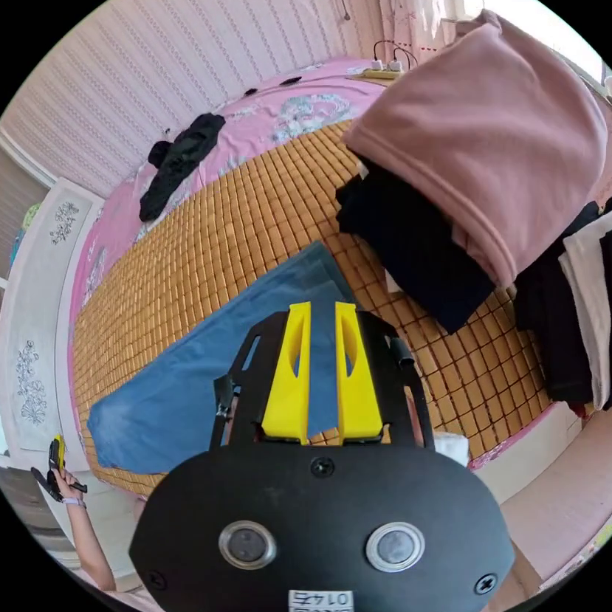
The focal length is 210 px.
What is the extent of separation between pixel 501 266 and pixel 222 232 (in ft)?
1.67

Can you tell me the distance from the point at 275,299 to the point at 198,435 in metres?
0.29

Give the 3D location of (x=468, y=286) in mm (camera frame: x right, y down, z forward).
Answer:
(189, -23, 196)

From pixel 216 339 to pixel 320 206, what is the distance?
0.33 metres

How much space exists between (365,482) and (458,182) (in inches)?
8.58

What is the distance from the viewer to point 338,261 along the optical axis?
340mm

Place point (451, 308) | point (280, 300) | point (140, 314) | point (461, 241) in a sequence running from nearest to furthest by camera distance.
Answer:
point (461, 241) → point (451, 308) → point (280, 300) → point (140, 314)

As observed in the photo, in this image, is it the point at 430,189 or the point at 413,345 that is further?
the point at 413,345

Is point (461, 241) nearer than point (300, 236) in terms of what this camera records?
Yes

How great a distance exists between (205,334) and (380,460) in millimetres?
403

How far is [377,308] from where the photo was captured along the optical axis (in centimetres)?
29.8

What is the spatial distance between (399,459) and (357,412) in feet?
0.07

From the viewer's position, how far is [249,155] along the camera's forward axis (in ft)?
1.75

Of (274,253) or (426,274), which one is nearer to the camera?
(426,274)

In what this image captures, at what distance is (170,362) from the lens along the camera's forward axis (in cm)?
39.2

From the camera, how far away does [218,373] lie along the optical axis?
0.34m

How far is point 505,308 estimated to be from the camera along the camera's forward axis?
0.759 ft

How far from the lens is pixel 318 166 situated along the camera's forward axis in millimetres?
426

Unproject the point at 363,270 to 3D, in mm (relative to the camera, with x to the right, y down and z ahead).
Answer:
(92, -57, 322)

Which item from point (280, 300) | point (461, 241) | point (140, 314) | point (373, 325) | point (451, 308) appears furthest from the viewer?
point (140, 314)

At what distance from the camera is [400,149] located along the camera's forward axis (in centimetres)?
15.8

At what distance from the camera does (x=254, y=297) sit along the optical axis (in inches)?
14.51

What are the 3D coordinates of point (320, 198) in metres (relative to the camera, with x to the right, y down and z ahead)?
(0.026, -0.219, 0.393)
